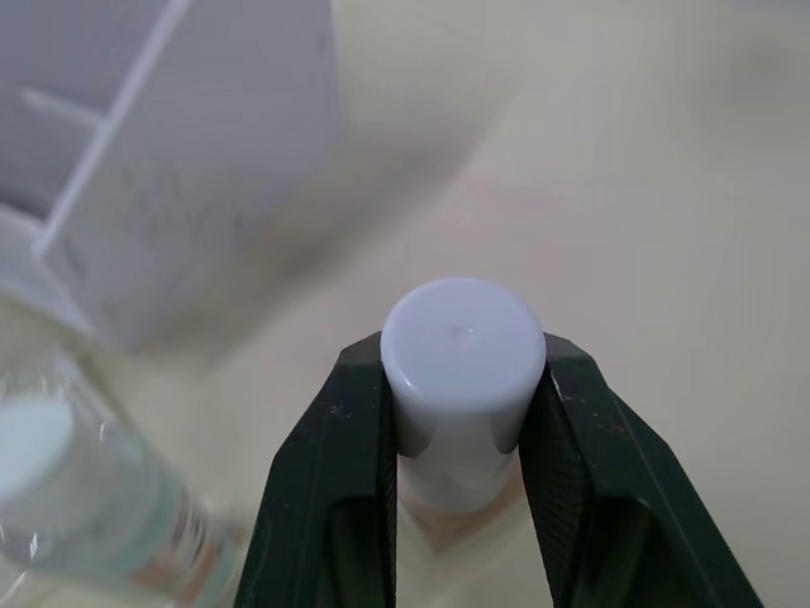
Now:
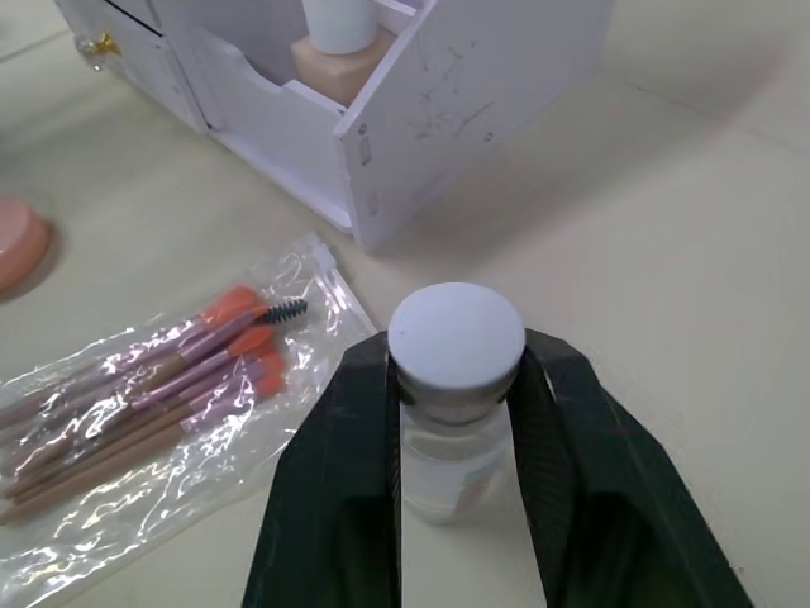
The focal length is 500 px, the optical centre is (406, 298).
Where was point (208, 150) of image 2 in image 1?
out of view
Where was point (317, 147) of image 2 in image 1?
[33, 262]
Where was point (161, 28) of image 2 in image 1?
out of view
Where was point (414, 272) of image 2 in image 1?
[168, 366]
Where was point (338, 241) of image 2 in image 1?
[91, 347]
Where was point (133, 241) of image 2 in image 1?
out of view
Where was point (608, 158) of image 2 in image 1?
[354, 227]
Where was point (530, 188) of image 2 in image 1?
[283, 264]
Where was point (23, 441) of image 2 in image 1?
out of view
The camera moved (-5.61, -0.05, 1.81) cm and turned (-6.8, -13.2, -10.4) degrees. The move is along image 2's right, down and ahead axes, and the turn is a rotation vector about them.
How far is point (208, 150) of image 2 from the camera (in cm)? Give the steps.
Same point in image 1: out of view, so can't triangulate
Depth ≈ 26.9 cm
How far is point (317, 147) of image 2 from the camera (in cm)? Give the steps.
Same point in image 1: (33, 262)
Lens distortion: small
Corrected for the turn = (33, 262) rotated by (6.8, 13.2, 10.4) degrees = (198, 160)
Parallax in x = 198 − 317 = -119 px
Pixels from centre = 198 − 406 = -208 px
Depth = (focal length × move right − pixels from centre × move ahead) ÷ parallax = (500 × (-5.61) − (-208) × 1.81) ÷ (-119) = (-2805 − (-376.48)) ÷ (-119) = -2428.52 ÷ (-119) = 20.4 cm
